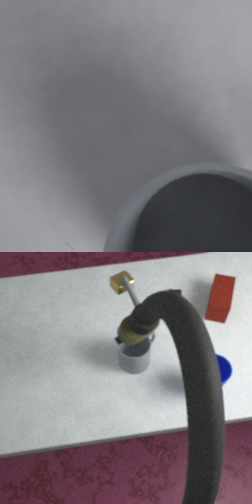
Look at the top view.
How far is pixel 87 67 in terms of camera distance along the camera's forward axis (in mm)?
279

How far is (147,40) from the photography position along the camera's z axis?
0.275 meters

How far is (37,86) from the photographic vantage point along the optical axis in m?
0.282

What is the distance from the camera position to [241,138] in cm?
25.9

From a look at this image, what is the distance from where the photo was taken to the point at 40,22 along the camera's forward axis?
11.31 inches
